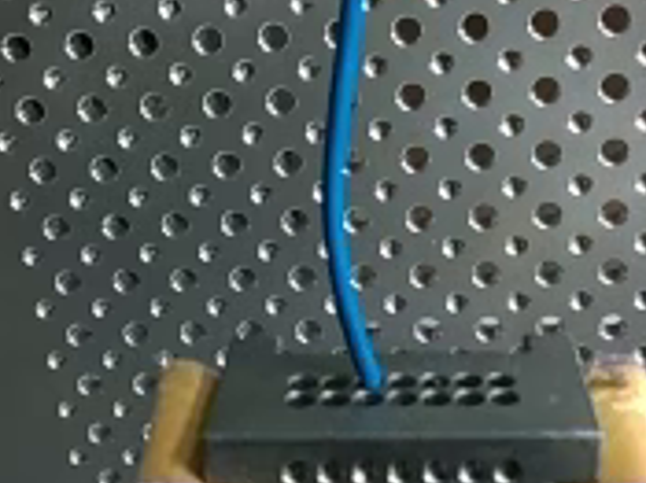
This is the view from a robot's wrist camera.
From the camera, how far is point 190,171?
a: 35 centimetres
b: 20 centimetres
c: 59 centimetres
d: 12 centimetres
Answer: a
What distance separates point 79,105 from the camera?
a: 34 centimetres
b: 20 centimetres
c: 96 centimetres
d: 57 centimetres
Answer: a
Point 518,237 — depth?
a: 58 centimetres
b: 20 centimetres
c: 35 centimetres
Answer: c
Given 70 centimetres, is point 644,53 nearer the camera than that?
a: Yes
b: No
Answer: a
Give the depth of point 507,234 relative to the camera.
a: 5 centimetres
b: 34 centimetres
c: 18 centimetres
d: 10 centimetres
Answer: b
